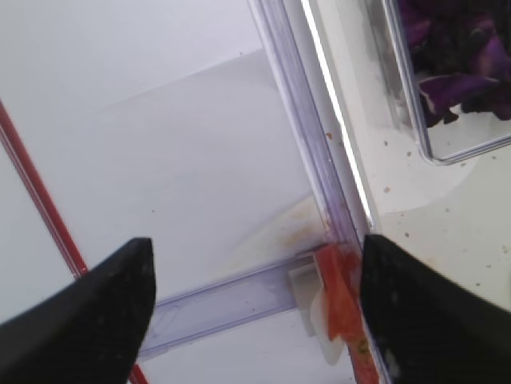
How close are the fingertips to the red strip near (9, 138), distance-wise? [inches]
7.4 inches
